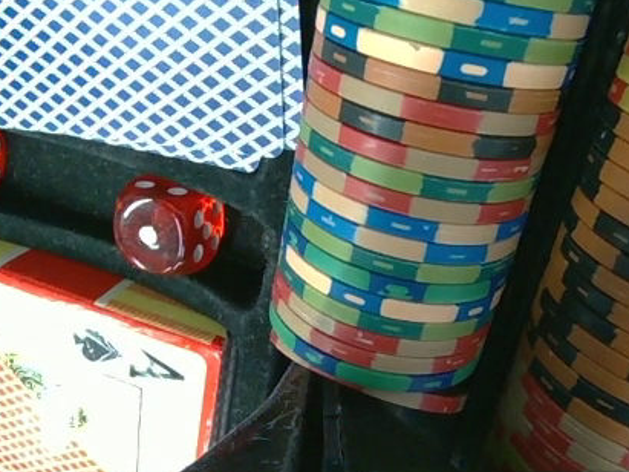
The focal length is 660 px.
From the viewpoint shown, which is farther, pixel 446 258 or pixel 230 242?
pixel 230 242

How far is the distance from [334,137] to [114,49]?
0.05m

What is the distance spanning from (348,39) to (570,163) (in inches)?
1.57

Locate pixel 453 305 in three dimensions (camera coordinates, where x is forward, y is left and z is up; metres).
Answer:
(0.101, -0.022, -0.011)

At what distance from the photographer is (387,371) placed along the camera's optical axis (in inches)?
4.17

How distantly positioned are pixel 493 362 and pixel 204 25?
0.256 ft

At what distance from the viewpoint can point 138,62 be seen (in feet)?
0.40

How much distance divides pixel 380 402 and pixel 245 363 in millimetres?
42

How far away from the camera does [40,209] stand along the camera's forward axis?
0.16 meters

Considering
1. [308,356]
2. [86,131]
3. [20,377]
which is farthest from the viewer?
[20,377]

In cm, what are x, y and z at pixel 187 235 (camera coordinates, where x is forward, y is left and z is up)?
(13.6, 2.6, 0.0)

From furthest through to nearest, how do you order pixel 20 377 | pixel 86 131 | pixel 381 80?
pixel 20 377 > pixel 86 131 > pixel 381 80

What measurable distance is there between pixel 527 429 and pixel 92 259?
0.335 feet

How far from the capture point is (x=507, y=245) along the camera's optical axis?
0.335 ft

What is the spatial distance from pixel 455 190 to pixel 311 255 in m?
0.03

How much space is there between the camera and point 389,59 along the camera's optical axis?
88 mm

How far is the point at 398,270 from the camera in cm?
9.8

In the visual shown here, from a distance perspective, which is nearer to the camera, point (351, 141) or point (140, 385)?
point (351, 141)

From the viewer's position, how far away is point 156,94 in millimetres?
124

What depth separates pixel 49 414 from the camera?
6.34 inches

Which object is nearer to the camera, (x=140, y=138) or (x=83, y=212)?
(x=140, y=138)

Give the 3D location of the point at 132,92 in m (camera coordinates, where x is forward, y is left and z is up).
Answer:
(0.125, 0.034, 0.026)

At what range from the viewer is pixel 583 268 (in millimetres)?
95
